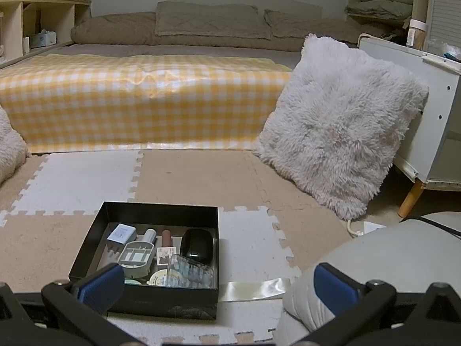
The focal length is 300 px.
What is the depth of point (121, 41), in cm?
154.2
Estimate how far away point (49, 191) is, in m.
0.610
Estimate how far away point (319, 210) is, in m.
0.617
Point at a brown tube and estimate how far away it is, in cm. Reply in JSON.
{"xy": [166, 236], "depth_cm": 49.0}
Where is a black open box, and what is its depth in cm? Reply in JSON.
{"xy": [84, 258], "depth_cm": 38.9}
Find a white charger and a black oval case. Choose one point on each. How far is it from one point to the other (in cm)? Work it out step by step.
White charger: pixel (122, 233), depth ≈ 48.0 cm
Black oval case: pixel (197, 243), depth ≈ 46.5 cm
Gap across the image ≈ 13.1 cm
Depth gap = 48.0 − 46.5 = 1.5 cm
Distance = √(gap across the image² + depth gap²) = √(13.1² + 1.5²) = 13.2 cm
